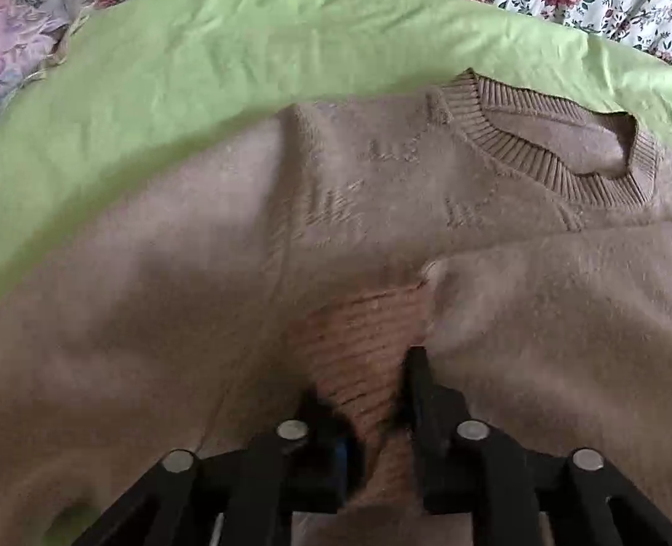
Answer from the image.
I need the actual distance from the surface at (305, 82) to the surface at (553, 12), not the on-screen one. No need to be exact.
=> My estimate is 287 millimetres.
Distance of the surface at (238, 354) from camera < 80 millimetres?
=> nope
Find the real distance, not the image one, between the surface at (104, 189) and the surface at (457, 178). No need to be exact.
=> Looks like 190 millimetres.
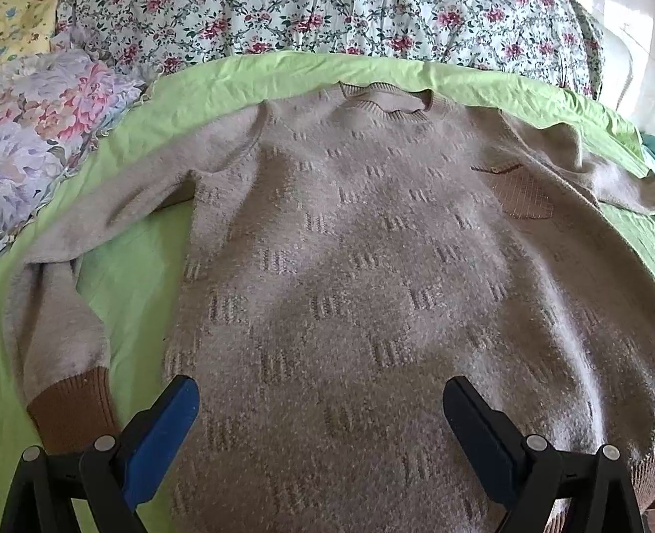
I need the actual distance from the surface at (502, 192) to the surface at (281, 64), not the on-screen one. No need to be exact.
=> My estimate is 424 millimetres.
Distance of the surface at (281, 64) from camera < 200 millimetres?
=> nope
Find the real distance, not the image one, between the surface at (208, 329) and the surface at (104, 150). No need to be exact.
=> Looks like 383 millimetres.
